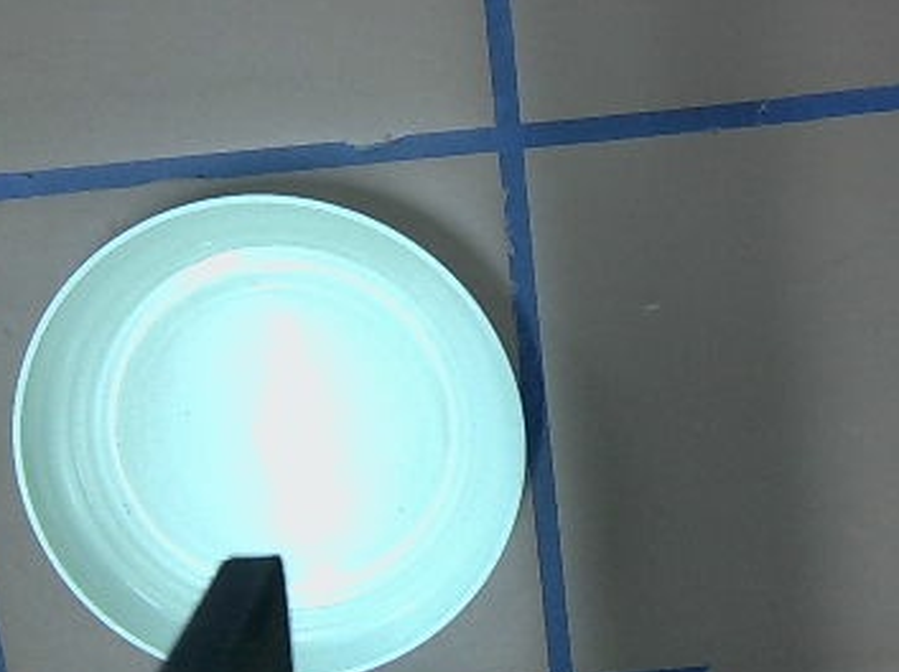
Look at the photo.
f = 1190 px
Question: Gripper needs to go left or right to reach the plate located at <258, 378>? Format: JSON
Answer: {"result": "left"}

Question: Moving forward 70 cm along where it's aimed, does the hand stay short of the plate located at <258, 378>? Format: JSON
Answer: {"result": false}

